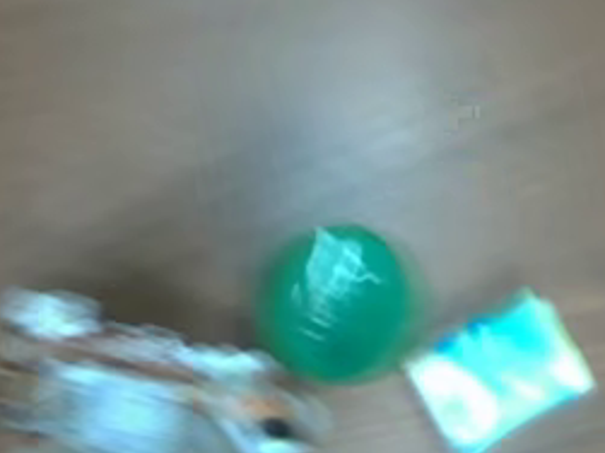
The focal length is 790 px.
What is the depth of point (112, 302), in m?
0.391
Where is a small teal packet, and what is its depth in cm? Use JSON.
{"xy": [504, 369], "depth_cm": 38.0}
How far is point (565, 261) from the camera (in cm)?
42.0
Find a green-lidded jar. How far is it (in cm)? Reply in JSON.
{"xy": [338, 302], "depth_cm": 32.0}
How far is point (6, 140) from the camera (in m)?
0.392
